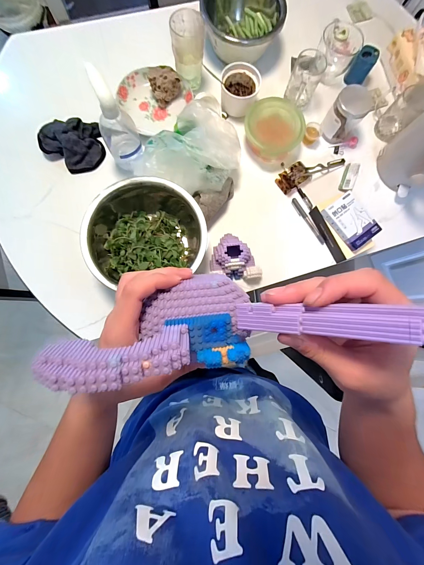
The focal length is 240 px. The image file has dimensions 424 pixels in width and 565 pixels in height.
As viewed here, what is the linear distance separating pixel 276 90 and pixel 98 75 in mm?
490

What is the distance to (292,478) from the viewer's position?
22.1cm

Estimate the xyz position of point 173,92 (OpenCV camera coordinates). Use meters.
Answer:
(-0.097, -0.483, 0.616)

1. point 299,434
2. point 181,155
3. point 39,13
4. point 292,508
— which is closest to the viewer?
point 292,508

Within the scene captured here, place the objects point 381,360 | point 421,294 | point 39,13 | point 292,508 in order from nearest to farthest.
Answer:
point 381,360, point 292,508, point 421,294, point 39,13

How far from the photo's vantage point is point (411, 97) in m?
0.641

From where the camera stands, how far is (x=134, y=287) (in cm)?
21.3

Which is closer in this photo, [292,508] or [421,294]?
[292,508]

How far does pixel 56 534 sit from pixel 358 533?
246 mm

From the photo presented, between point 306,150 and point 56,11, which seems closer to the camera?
point 306,150

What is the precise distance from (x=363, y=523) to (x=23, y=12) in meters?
2.064

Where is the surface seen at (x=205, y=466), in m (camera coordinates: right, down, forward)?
(-0.006, 0.177, 0.233)

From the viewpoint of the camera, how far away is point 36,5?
120.6 cm

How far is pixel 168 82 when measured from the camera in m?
0.599

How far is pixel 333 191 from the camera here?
2.104 ft

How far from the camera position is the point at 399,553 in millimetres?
176

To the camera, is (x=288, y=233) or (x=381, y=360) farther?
(x=288, y=233)

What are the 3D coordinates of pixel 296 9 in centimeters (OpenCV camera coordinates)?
(25.4, -81.9, 73.0)

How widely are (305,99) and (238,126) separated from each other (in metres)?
0.192

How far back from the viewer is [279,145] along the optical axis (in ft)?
2.095

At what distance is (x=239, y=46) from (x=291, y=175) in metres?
0.356

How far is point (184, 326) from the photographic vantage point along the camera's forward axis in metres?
0.200

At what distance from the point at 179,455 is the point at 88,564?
10.2cm
